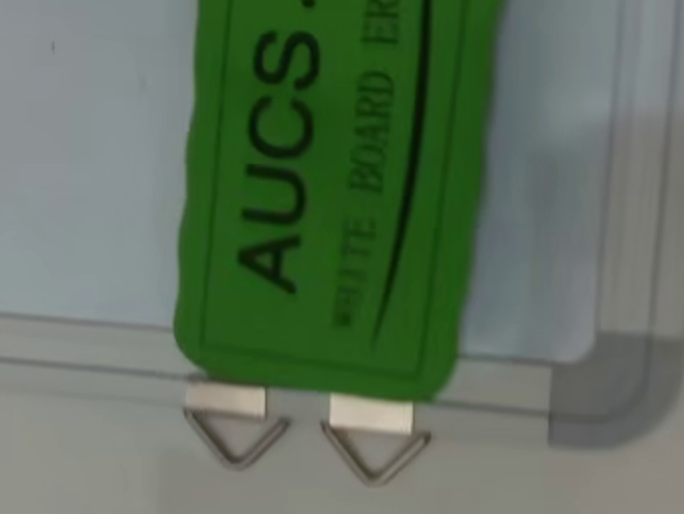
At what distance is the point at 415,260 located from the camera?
0.26 meters

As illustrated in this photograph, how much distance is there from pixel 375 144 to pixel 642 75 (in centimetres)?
6.1

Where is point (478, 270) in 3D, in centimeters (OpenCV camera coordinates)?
(3.1, 0.3, 28.4)

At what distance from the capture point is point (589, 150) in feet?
0.91

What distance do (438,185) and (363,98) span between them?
0.02m

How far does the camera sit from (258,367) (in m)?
0.26

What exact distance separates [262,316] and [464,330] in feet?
0.17

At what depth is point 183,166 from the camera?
0.28 m

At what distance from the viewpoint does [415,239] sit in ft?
0.84

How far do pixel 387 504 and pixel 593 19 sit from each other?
12.2cm

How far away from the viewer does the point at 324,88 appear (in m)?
0.26

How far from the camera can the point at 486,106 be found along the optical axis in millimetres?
255

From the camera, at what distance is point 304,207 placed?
260 mm

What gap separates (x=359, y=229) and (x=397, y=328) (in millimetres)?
22

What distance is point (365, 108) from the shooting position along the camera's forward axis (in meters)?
0.26

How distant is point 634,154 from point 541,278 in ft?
0.11

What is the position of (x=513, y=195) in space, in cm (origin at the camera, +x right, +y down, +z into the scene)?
(3.8, -1.4, 28.1)

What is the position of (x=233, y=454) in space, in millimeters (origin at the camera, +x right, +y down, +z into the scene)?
(-26, 49, 301)
